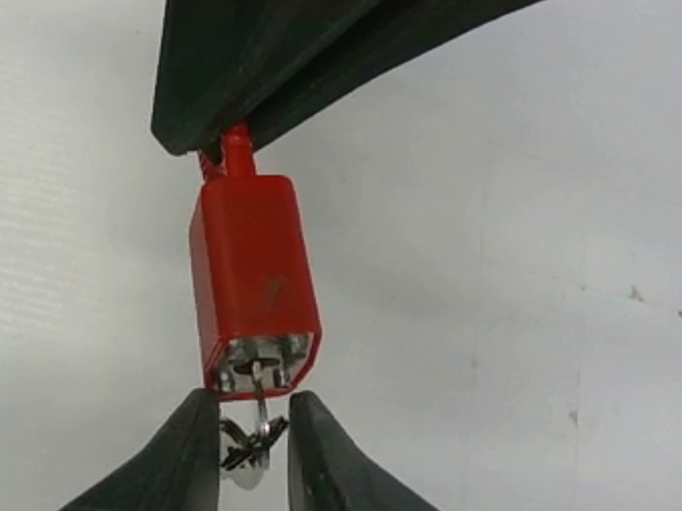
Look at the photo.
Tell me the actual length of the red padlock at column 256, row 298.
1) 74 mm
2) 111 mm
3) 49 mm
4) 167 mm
3
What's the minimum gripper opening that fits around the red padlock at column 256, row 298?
20 mm
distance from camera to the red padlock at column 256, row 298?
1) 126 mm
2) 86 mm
1
